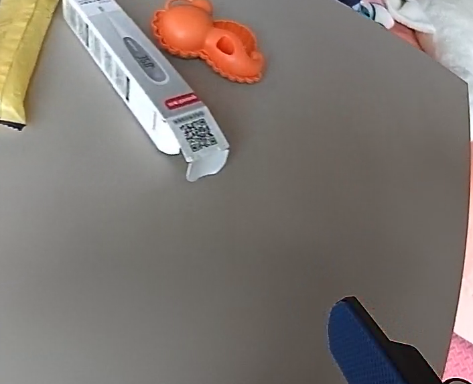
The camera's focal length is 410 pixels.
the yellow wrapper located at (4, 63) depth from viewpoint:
20.0 cm
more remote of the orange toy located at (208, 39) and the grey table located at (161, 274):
the orange toy
